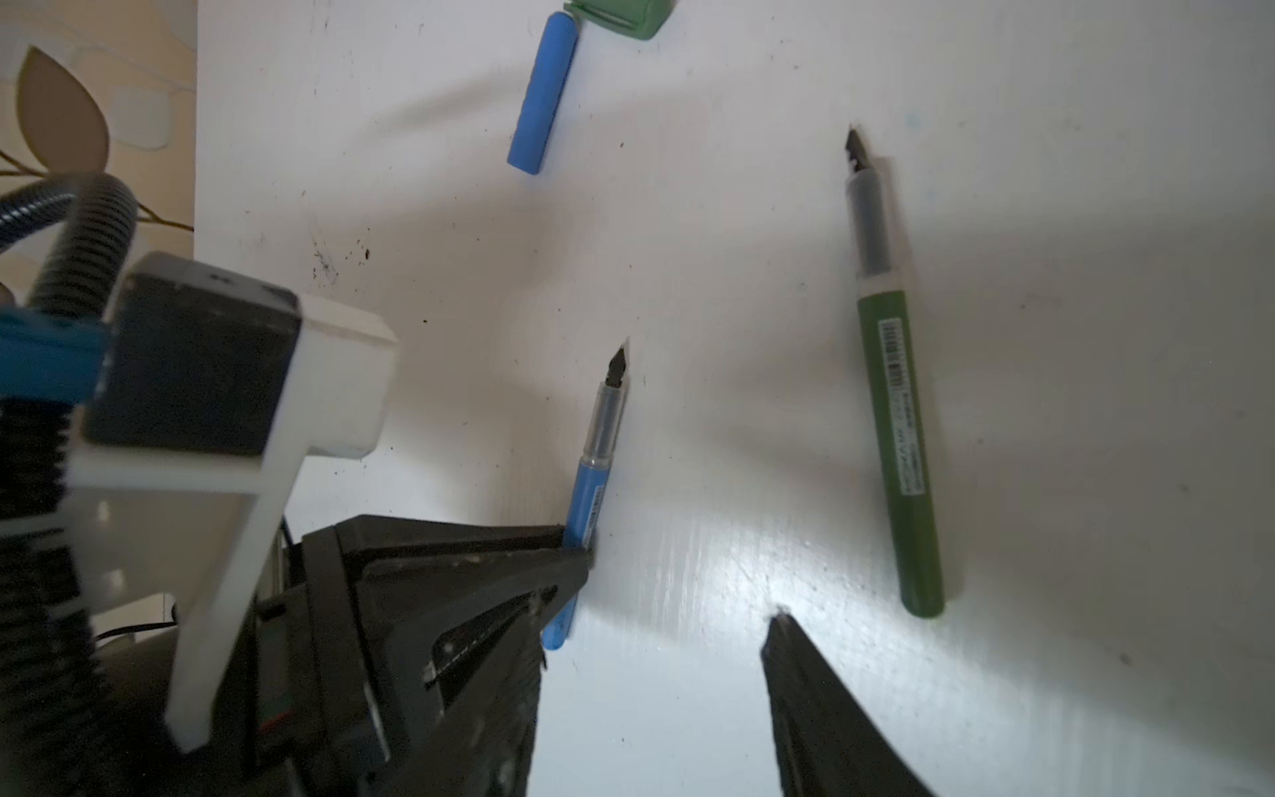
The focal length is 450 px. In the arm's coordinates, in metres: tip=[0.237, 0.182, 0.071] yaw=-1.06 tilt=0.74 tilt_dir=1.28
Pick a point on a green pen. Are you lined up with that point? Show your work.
Green pen: at (883, 303)
Going straight down, the gripper lands at: (749, 556)
Error right in the picture ≈ 0.041 m
Error up in the picture ≈ 0.072 m
Picture right, in the arm's axes = (cos(yaw), sin(yaw)) = (cos(-1.06), sin(-1.06)) = (0.489, -0.872)
Picture up, in the arm's axes = (-sin(yaw), cos(yaw)) = (0.872, 0.489)
Move = error right × picture right + error up × picture up = 0.041 × (0.489, -0.872) + 0.072 × (0.872, 0.489) = (0.083, -0.001) m
Goal = tip + move = (0.237, 0.182) + (0.083, -0.001) = (0.320, 0.181) m
Distance to move = √(0.083² + (-0.001)²) = 0.083 m
Lined up (within 0.02 m)? 0.083 ≥ 0.02, so no
